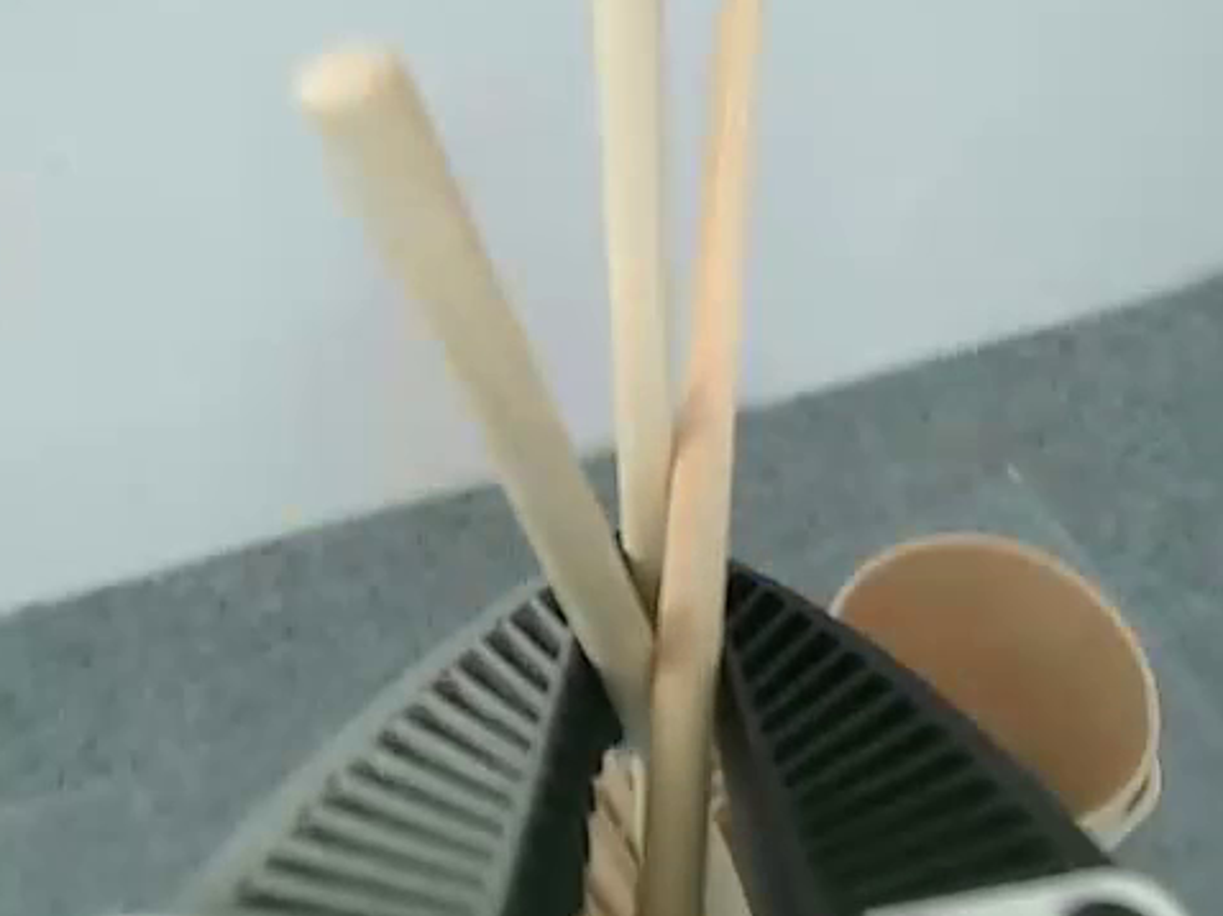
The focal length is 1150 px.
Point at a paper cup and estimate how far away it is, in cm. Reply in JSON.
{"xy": [1011, 651], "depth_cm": 30.3}
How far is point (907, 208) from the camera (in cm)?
56.7
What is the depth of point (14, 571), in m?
0.455
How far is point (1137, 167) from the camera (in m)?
0.631
